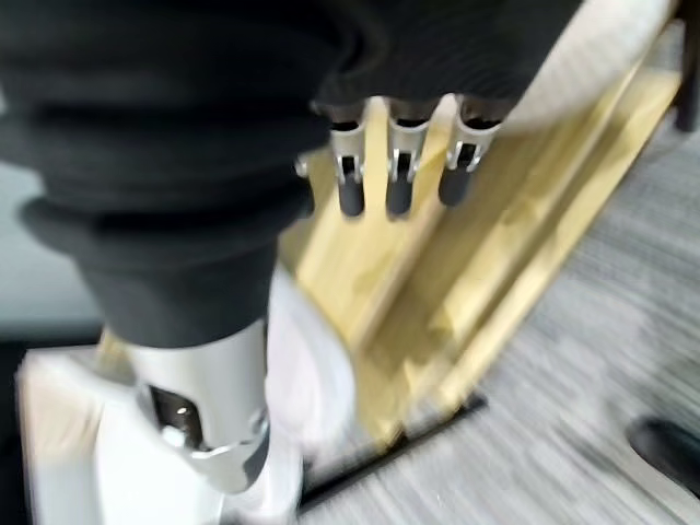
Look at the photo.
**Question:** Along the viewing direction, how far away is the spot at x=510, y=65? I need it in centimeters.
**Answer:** Looks like 6.5 cm.

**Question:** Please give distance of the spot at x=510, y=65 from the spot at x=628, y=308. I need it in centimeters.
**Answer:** About 59.1 cm apart.

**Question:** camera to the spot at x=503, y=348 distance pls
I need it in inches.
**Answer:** Roughly 23.7 in from the viewpoint.

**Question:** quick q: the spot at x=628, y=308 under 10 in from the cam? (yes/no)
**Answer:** No

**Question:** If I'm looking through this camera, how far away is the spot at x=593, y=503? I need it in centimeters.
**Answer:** About 50.3 cm from the camera.

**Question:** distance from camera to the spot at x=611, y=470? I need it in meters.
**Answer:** 0.492 m.

